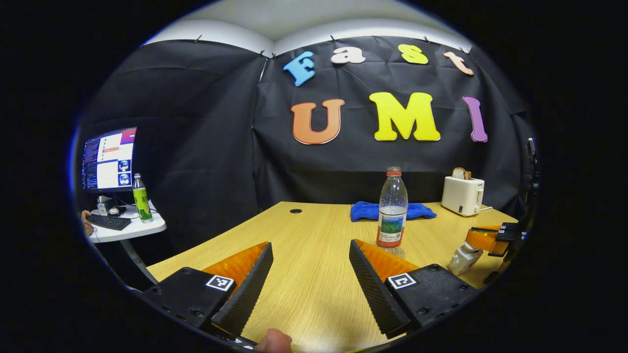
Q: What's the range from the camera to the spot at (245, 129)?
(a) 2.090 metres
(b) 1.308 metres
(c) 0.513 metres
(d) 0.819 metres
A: d
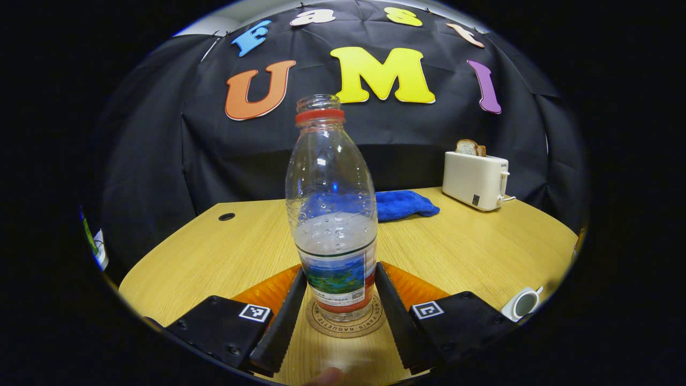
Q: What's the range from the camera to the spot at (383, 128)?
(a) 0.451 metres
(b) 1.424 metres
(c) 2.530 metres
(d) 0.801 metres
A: a
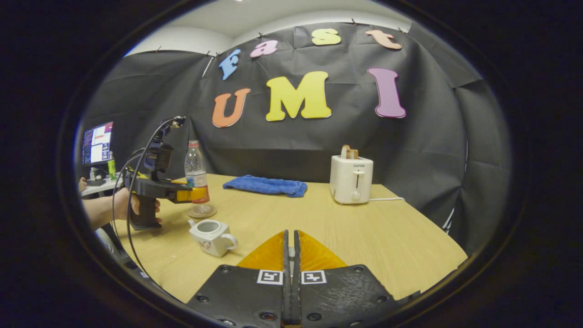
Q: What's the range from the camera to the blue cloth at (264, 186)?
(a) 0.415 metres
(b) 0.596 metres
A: b
